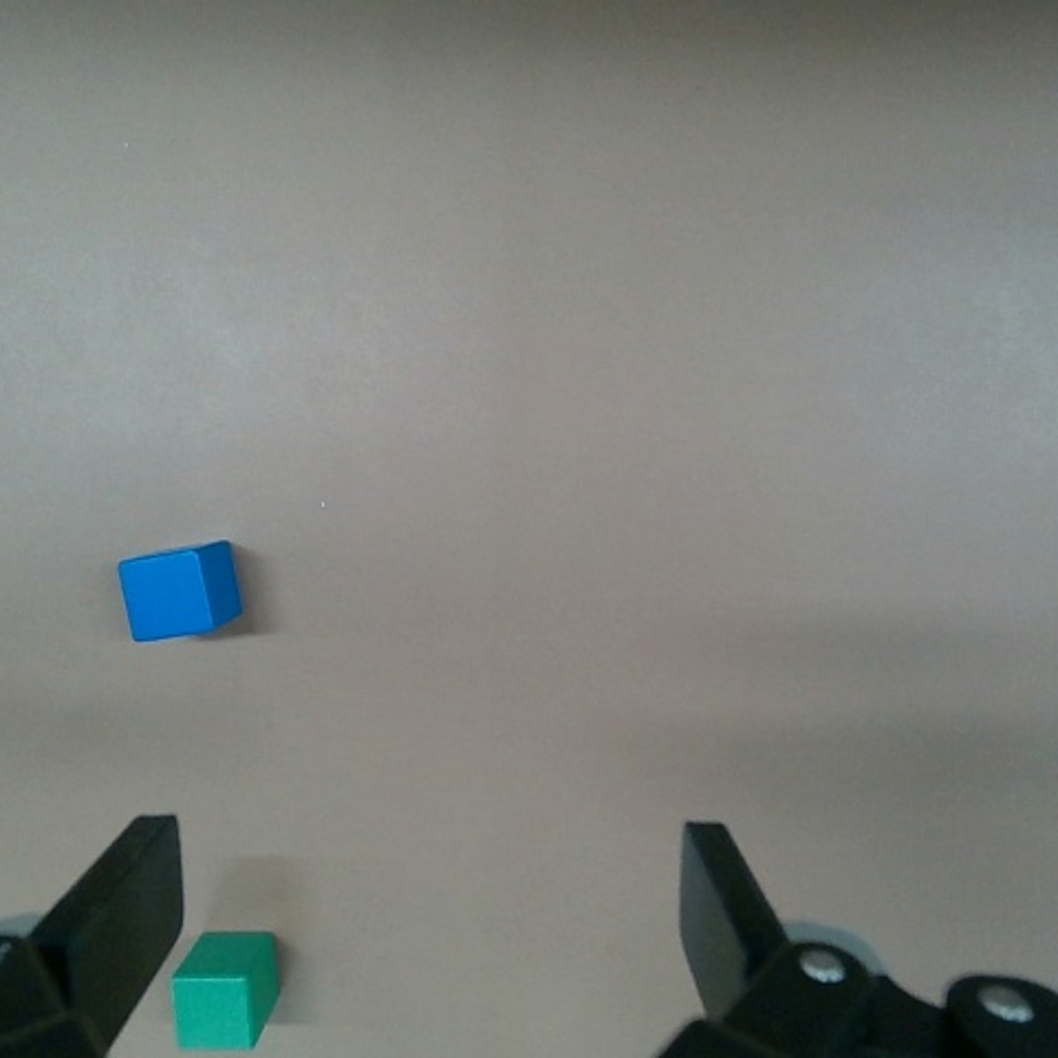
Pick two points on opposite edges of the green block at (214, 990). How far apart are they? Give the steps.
Physical size ≈ 6.7 cm
Opposite edges: (173, 990), (278, 990)
Size in pixels = 278 - 173 = 105 px
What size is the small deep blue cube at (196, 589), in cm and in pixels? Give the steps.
Physical size ≈ 6.4 cm
Opposite edges: (126, 603), (237, 582)
Size in pixels = √((237 - 126)² + (603 - 582)²) = 113 px
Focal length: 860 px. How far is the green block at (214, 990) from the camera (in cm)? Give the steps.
Distance = focal length · physical size / size in pixels = 860 · 6.7 / 105 = 54.9 cm
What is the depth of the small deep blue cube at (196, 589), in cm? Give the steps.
Distance = focal length · physical size / size in pixels = 860 · 6.4 / 113 = 48.7 cm
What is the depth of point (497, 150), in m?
0.505
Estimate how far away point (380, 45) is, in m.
0.503
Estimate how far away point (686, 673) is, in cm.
53.1
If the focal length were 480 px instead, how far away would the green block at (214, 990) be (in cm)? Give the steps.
Distance = focal length · physical size / size in pixels = 480 · 6.7 / 105 = 30.6 cm
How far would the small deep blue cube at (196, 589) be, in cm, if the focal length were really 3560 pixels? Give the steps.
Distance = focal length · physical size / size in pixels = 3560 · 6.4 / 113 = 201.6 cm
